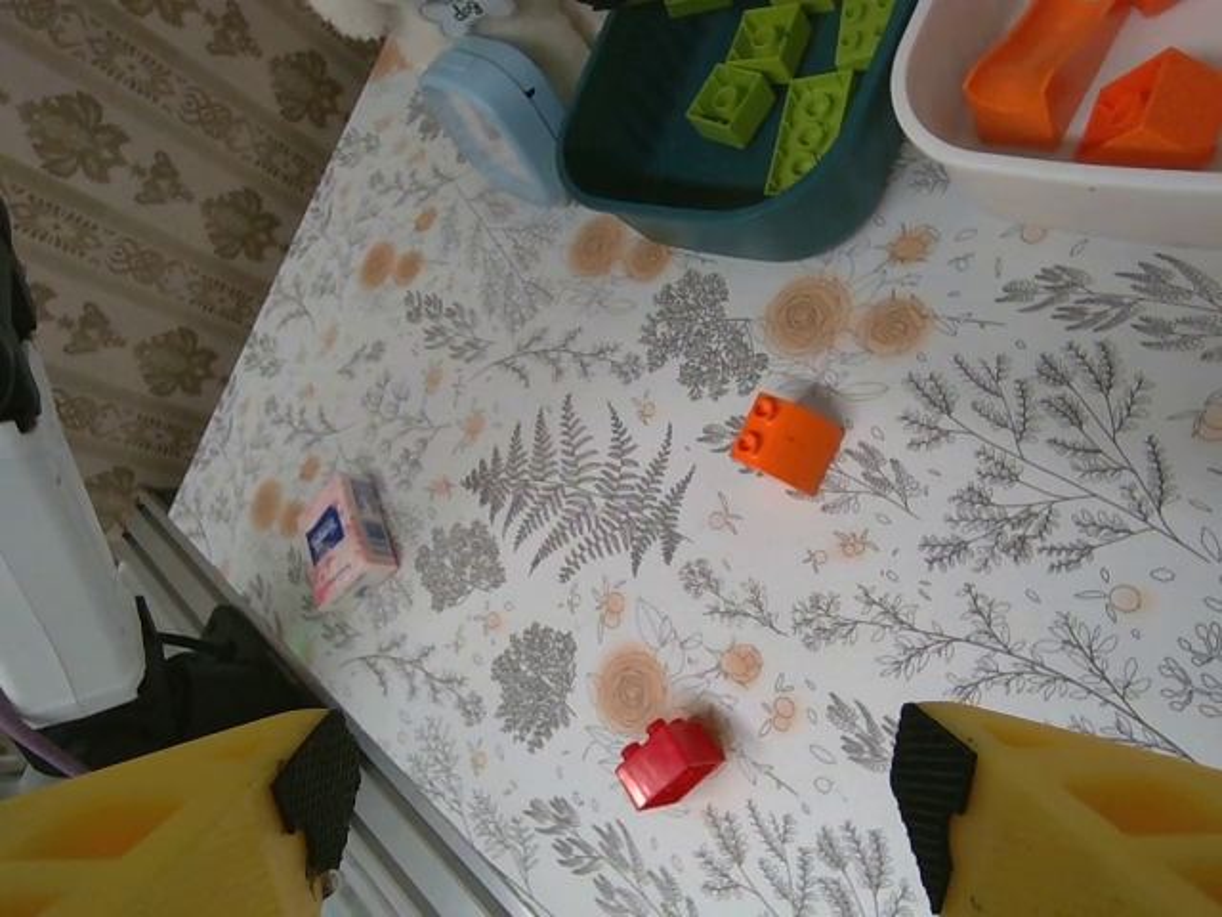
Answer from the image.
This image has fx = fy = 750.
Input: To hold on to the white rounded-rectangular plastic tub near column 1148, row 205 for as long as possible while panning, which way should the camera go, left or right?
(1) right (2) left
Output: 1
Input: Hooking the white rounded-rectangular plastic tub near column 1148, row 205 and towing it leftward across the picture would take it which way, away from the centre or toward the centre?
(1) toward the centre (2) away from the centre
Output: 1
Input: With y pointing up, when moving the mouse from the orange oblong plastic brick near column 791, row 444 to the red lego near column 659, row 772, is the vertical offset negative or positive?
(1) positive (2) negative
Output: 2
